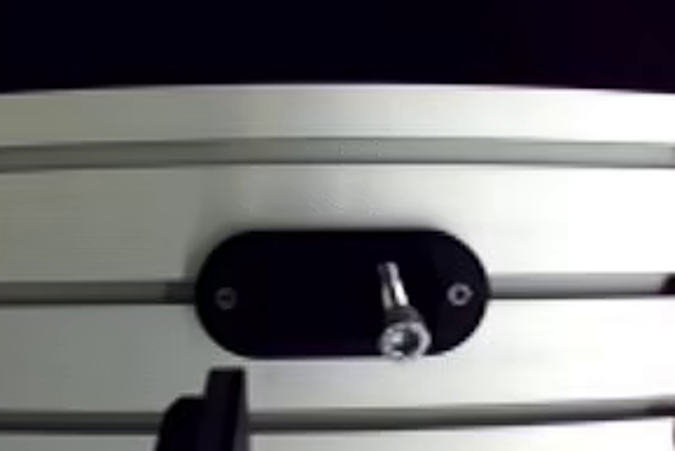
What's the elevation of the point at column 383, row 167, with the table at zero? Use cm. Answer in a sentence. It's 0.0 centimeters up.
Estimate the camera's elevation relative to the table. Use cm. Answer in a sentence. The camera is at 32.2 centimeters.
